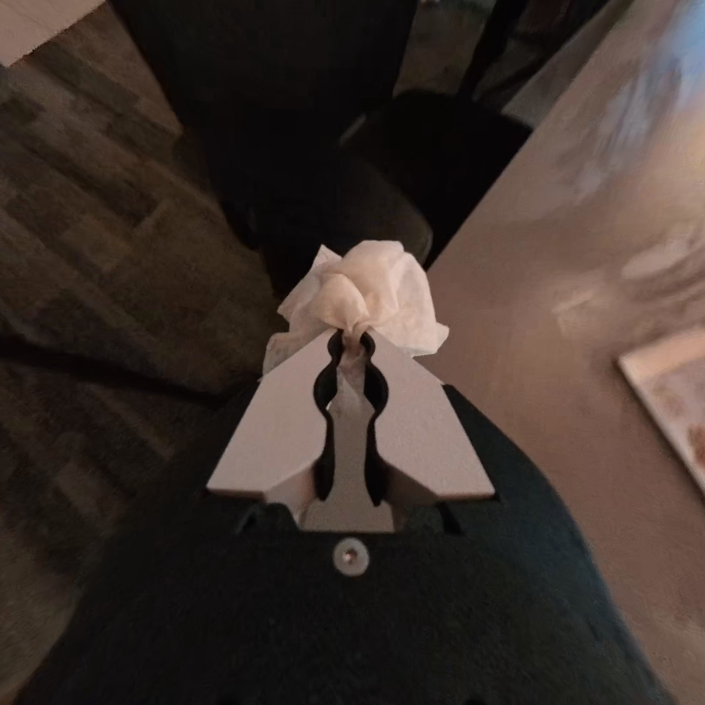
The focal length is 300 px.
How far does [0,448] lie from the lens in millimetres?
932

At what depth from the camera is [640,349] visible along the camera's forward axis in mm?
263

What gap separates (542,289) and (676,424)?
152 mm

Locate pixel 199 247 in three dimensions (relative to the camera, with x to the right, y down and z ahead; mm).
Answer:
(-587, -402, 1133)

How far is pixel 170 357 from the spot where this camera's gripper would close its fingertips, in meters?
1.063

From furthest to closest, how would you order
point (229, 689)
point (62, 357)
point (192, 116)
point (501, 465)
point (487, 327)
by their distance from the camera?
point (62, 357) → point (192, 116) → point (487, 327) → point (501, 465) → point (229, 689)

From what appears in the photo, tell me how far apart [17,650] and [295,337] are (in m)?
1.336

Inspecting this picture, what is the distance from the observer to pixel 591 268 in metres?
0.288

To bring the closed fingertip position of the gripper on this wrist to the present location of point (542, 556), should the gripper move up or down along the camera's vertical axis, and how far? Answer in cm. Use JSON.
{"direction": "down", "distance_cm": 5.1}

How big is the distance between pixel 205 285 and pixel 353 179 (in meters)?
1.015

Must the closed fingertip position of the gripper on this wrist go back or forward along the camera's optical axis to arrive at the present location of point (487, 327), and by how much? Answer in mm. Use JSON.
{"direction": "forward", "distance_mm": 121}

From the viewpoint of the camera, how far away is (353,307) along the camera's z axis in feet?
0.417

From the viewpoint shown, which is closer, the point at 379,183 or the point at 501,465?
the point at 501,465

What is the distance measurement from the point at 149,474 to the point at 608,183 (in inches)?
47.49

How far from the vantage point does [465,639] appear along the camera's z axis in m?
0.041

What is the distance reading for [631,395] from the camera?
254mm

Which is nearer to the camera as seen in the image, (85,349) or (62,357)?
(62,357)

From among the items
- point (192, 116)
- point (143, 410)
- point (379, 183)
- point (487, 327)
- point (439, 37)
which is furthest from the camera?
point (439, 37)

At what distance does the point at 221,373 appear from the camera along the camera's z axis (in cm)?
99.4

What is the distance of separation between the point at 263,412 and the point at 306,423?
0.53 inches

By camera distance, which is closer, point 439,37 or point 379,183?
point 379,183

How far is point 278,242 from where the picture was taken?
234 millimetres

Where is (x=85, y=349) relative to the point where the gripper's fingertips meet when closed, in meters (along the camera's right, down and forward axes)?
(-0.925, 0.005, 0.870)

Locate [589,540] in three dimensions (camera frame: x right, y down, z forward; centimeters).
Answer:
(18.0, 14.3, 22.5)

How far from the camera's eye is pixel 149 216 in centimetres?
117.5

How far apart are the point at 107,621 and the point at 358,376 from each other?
102 millimetres

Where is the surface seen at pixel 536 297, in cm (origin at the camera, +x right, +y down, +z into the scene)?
(17.4, -5.2, 28.1)
